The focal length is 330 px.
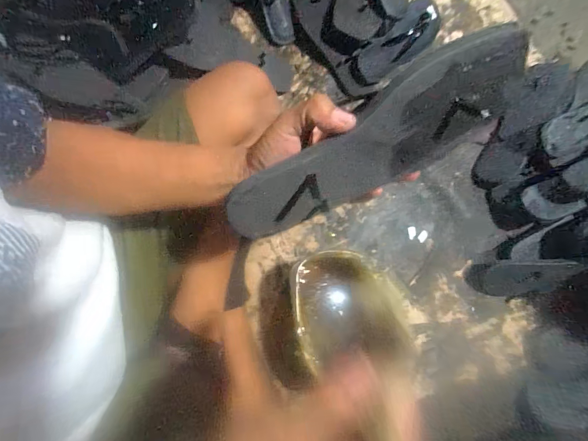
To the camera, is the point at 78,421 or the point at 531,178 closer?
the point at 78,421

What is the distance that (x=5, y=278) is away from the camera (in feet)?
0.631

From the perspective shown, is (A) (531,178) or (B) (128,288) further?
(A) (531,178)

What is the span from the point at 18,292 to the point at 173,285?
25.7 cm

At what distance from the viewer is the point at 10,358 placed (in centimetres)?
19.5

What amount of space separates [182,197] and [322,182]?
0.456ft

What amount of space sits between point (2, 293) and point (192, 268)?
279 millimetres

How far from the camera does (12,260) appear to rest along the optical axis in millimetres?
199

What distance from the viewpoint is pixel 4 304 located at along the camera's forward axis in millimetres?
191

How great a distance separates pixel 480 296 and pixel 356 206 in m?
0.268

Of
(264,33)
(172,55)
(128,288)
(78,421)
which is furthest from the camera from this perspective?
(264,33)

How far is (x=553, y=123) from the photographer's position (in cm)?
56.4

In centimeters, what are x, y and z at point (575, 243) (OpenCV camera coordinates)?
(43.4, 3.5, 53.3)

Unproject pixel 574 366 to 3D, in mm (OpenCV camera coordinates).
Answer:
(452, 235, 559)

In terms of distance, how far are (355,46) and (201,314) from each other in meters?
0.545

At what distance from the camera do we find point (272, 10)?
2.086 feet

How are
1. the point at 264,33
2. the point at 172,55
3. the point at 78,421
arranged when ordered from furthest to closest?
1. the point at 264,33
2. the point at 172,55
3. the point at 78,421

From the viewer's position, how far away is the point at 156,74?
1.879 ft

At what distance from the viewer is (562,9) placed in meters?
0.721

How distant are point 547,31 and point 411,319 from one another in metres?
0.654

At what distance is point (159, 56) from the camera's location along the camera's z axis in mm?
561

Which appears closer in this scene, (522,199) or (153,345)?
(153,345)

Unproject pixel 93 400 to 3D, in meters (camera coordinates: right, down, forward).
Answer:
(-0.182, 0.163, 0.294)
